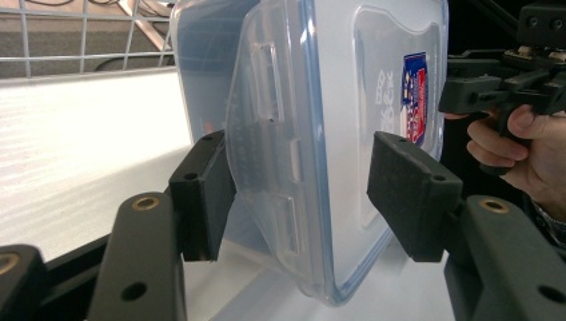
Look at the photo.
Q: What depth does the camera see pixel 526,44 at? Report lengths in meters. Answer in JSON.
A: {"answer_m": 0.246}
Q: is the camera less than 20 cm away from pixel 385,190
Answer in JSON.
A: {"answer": true}
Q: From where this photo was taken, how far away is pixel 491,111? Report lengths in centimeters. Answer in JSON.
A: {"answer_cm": 25.6}
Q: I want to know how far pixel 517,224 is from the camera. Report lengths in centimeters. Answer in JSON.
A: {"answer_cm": 6.4}
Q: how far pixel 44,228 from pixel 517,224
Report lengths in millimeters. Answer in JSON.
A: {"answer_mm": 362}
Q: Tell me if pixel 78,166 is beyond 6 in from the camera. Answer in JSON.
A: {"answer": true}
